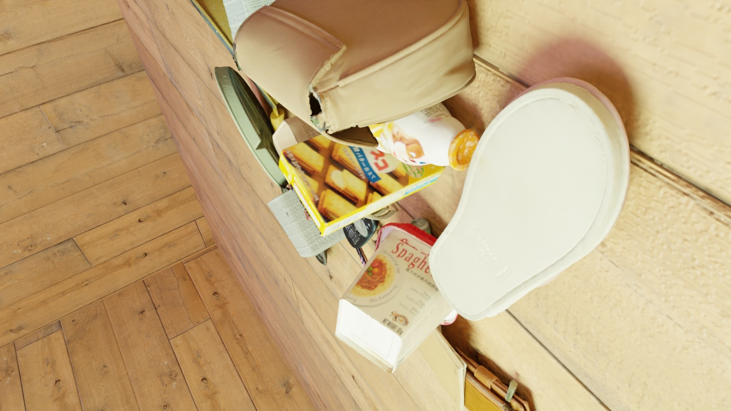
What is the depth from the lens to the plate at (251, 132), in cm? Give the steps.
Edges: (219, 66), (287, 184)
Real size across the line of sight: about 22.9 cm
Size in pixels = sqrt((287 - 219)^2 + (184 - 66)^2) = 136 px
Focal length: about 520 px
Distance from the camera = focal length * real size / size in pixels = 520 * 22.9 / 136 = 87.6 cm
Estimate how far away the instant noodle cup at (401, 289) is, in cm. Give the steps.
Edges: (434, 238), (365, 357)
Real size across the line of sight: about 14.9 cm
Size in pixels = sqrt((434 - 365)^2 + (357 - 238)^2) = 138 px
Distance from the camera = focal length * real size / size in pixels = 520 * 14.9 / 138 = 56.1 cm
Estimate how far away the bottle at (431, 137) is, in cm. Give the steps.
Edges: (369, 127), (478, 140)
Real size across the line of sight: about 9.7 cm
Size in pixels = sqrt((478 - 369)^2 + (140 - 127)^2) = 110 px
Distance from the camera = focal length * real size / size in pixels = 520 * 9.7 / 110 = 45.9 cm
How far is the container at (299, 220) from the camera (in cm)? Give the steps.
Edges: (283, 189), (324, 251)
Real size across the line of sight: about 12.4 cm
Size in pixels = sqrt((324 - 283)^2 + (251 - 189)^2) = 74 px
Distance from the camera = focal length * real size / size in pixels = 520 * 12.4 / 74 = 87.1 cm
